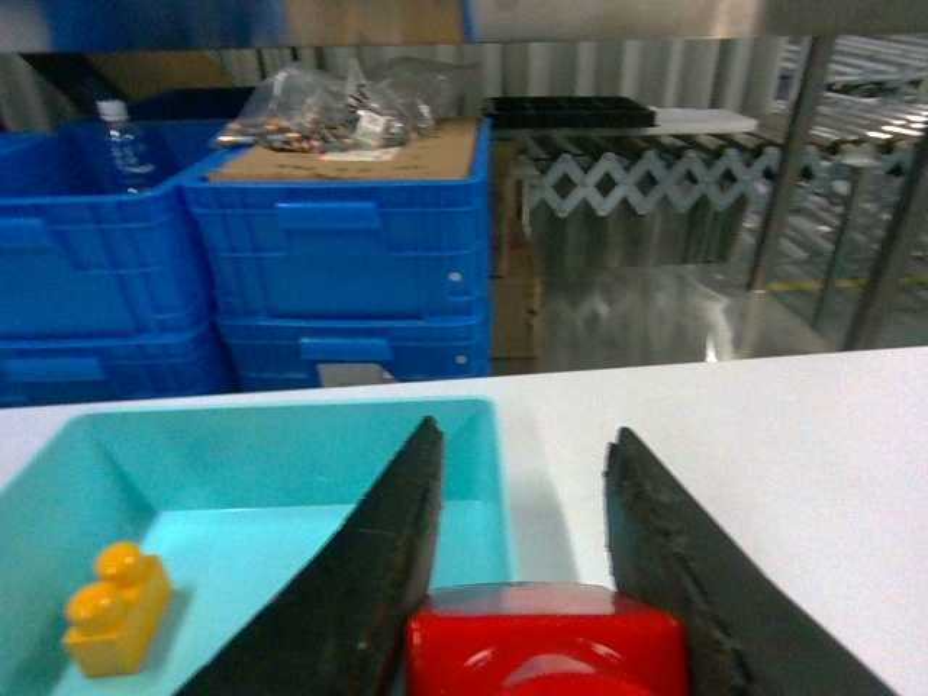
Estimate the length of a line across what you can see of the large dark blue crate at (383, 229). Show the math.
Physical size ≈ 30.7 cm
Edges: (208, 252), (487, 217)
Size in the image = √((487 − 208)² + (252 − 217)²) = 281 px
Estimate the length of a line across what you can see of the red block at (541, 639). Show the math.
Physical size ≈ 3.2 cm
Edges: (406, 639), (683, 639)
Size in the image = 683 − 406 = 277 px
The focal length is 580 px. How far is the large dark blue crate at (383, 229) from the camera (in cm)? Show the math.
Depth = focal length × physical size ÷ size in the image = 580 × 30.7 ÷ 281 = 63.4 cm
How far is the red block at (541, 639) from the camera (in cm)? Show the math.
Depth = focal length × physical size ÷ size in the image = 580 × 3.2 ÷ 277 = 6.7 cm
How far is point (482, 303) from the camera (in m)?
0.686
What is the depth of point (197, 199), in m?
0.604
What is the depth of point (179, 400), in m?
0.611
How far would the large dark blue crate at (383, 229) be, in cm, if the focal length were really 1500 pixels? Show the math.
Depth = focal length × physical size ÷ size in the image = 1500 × 30.7 ÷ 281 = 163.9 cm
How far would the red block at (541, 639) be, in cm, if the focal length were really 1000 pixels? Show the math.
Depth = focal length × physical size ÷ size in the image = 1000 × 3.2 ÷ 277 = 11.6 cm
